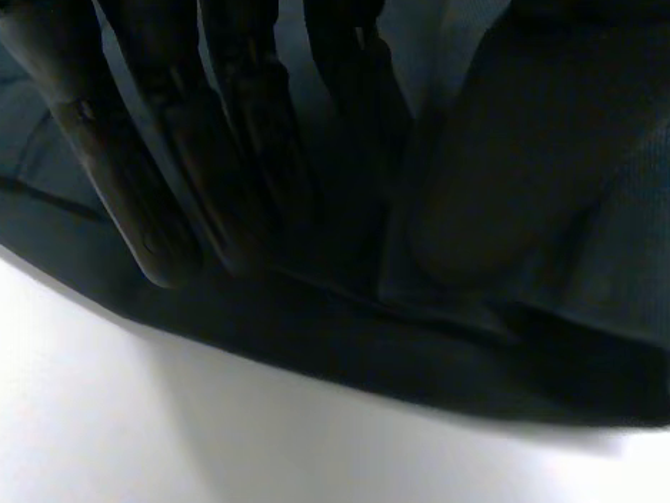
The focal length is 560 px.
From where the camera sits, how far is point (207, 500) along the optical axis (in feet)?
0.552

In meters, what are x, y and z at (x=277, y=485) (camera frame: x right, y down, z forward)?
(-0.018, 0.072, 0.169)

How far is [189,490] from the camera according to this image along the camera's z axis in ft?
0.558

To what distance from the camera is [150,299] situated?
19.7 centimetres

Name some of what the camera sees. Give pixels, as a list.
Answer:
- leg hem (439, 350)

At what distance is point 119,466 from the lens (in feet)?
0.575

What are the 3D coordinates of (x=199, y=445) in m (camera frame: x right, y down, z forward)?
(-0.044, 0.063, 0.177)

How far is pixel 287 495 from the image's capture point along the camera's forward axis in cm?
16.7

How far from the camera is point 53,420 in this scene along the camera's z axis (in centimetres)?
18.4

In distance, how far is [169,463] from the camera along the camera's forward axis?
6.88 inches

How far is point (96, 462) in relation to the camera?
0.580ft
